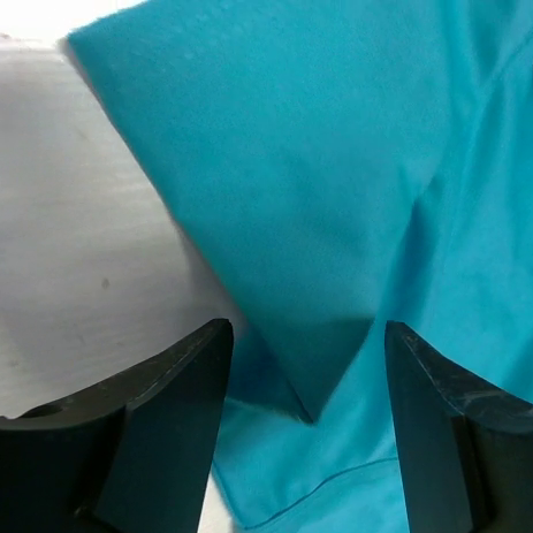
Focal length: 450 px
What depth does the camera see the teal soft fabric t-shirt @ (425,164) at? (in metres) Just the number.
0.173
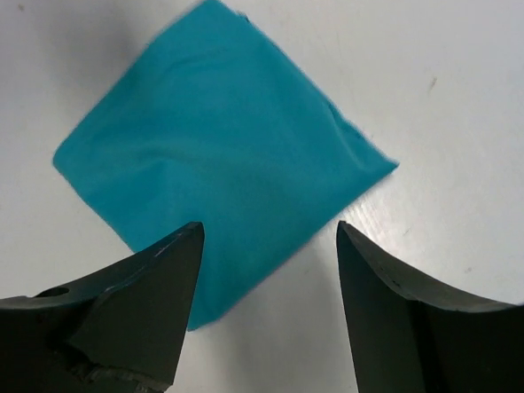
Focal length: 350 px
What depth does the camera see the teal soft fabric t-shirt @ (214,133) at? (in metres) Just the number.
0.266
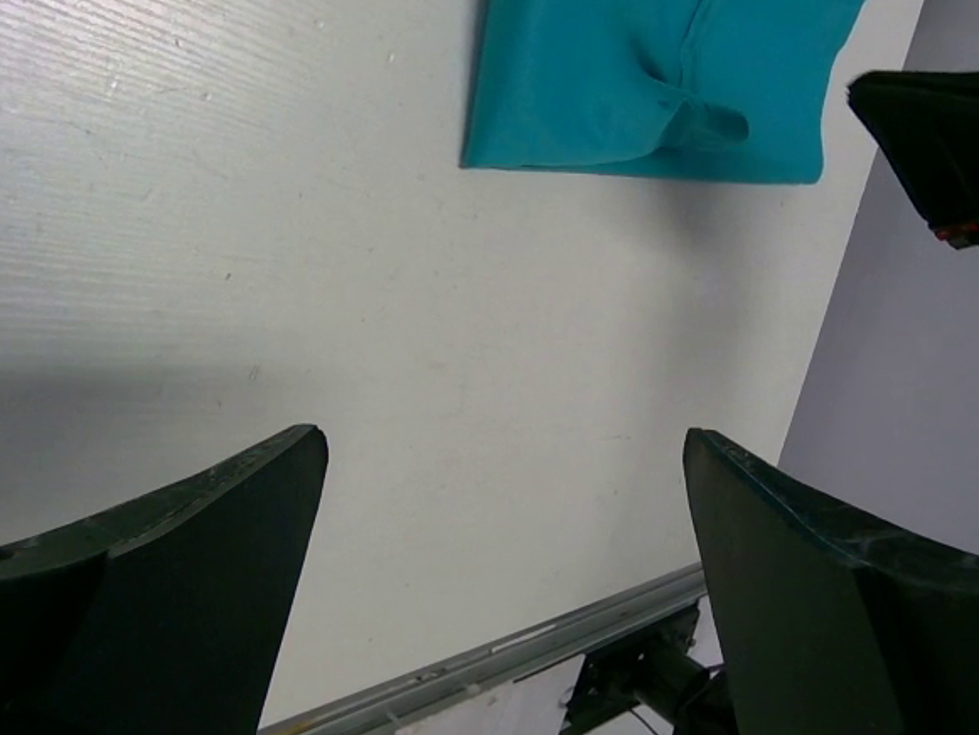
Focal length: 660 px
What depth does the camera see the teal soft fabric t-shirt @ (625,66) at? (in metres) Just the number.
0.375
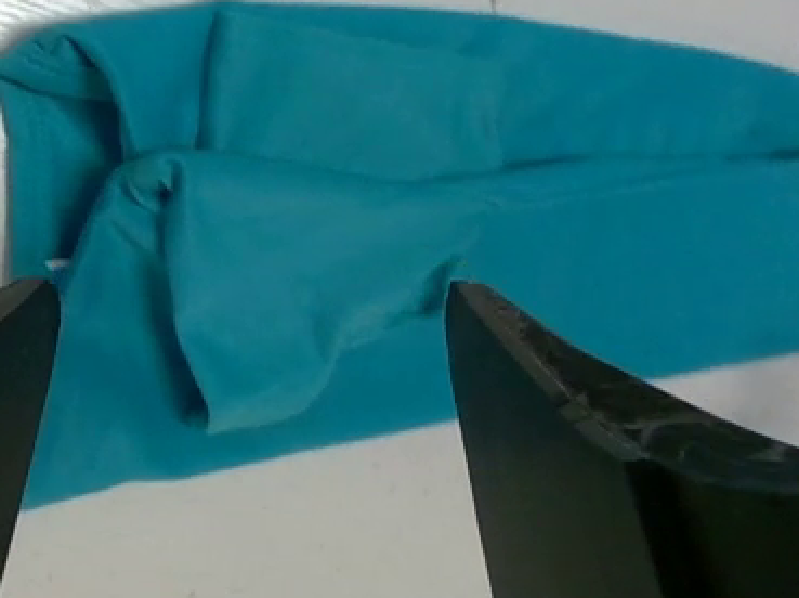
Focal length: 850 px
What depth does the camera see the teal soft fabric t-shirt @ (258,187) at? (in metres) Just the number.
0.292
